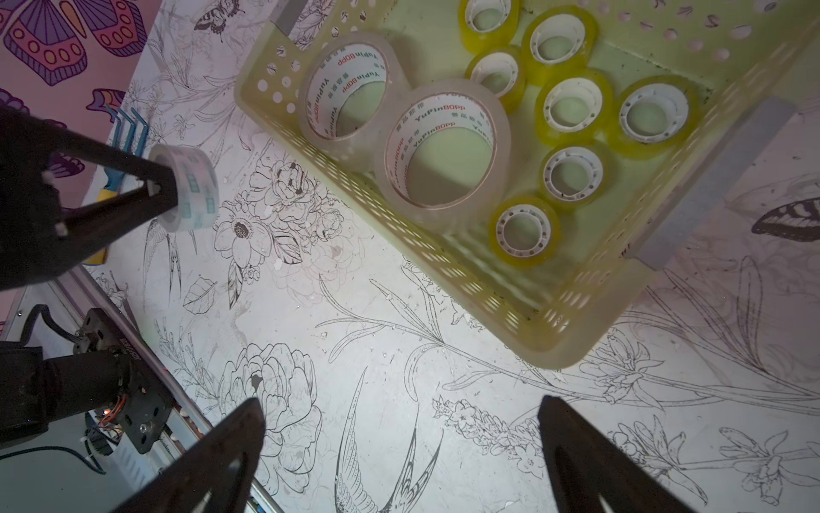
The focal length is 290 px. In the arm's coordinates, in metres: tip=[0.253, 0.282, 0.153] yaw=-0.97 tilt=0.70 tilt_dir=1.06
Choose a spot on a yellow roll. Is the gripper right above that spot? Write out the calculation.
Yellow roll: pixel (496, 36)
Going straight down, the gripper lands at: (466, 348)
Gap right in the picture ~ 0.033 m
Gap up in the picture ~ 0.232 m
Picture right, in the arm's axes = (cos(yaw), sin(yaw)) = (cos(-0.97), sin(-0.97)) = (0.565, -0.825)
Picture up, in the arm's axes = (-sin(yaw), cos(yaw)) = (0.825, 0.565)
Move = gap right * picture right + gap up * picture up = 0.033 * (0.565, -0.825) + 0.232 * (0.825, 0.565) = (0.210, 0.104) m
New position = tip + move = (0.253, 0.282) + (0.210, 0.104) = (0.463, 0.386) m
Distance to move = sqrt(0.210**2 + 0.104**2) = 0.234 m
Lined up (within 0.02 m)? 0.234 >= 0.02, so no
